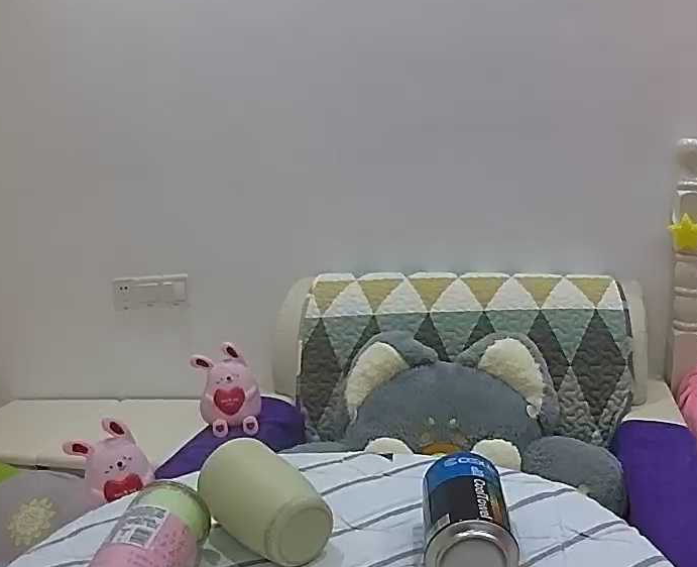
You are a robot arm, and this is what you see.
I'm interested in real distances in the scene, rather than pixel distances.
distance between point [229, 479] and point [590, 439] - 82.5cm.
point [229, 479] z-depth - 46.6cm.
point [379, 553] observed depth - 44.3cm.
camera-to-point [538, 284] distance - 124.3cm.
point [590, 439] depth (from camera) - 107.1cm.
